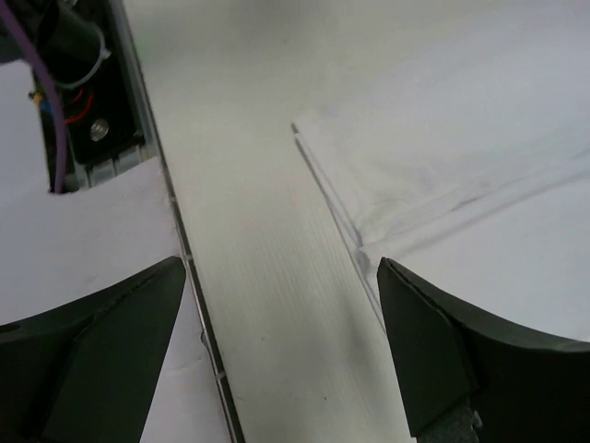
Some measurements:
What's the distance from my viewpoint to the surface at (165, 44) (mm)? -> 332 mm
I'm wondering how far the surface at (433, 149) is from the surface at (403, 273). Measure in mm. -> 161 mm
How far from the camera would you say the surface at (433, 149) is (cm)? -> 25.4 cm
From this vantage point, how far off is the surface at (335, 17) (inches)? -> 11.4 in
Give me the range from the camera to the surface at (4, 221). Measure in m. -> 0.350 m
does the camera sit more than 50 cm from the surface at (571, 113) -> No
